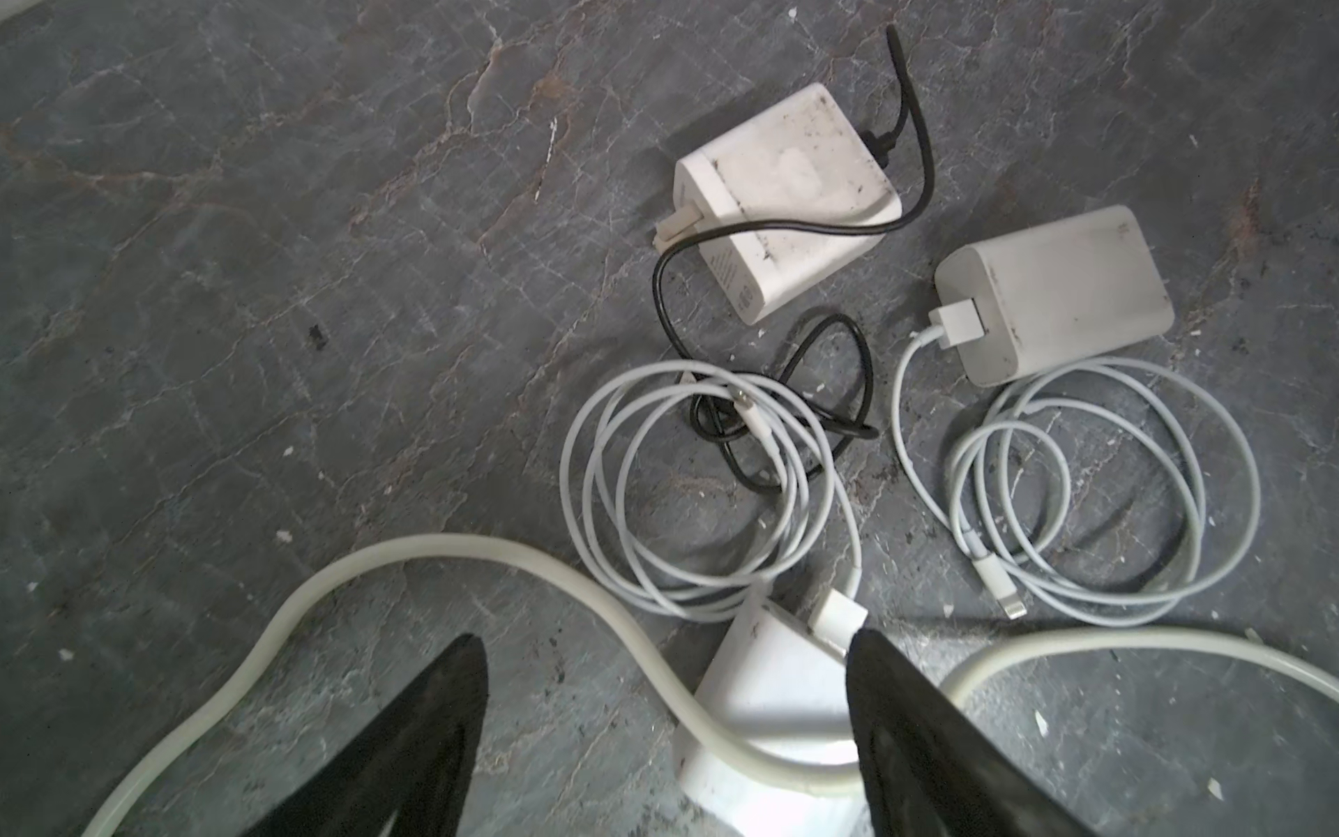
Determine the length of the pronged charger. Measure in mm. Digits only.
73

For a two-finger grasp, how wide is the pronged charger? Measure in mm. Digits only.
44

